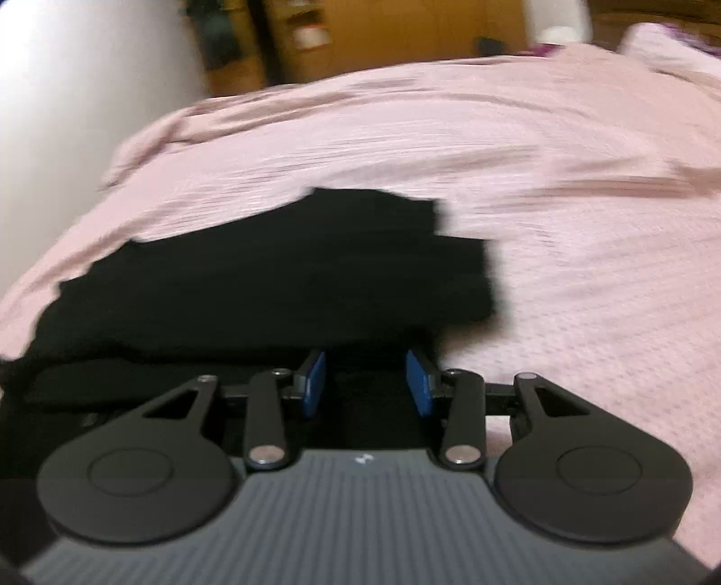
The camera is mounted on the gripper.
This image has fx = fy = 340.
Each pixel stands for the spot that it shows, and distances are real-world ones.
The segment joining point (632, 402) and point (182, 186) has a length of 61 cm.
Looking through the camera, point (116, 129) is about 175 cm away.
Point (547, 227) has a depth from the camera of 21 cm.
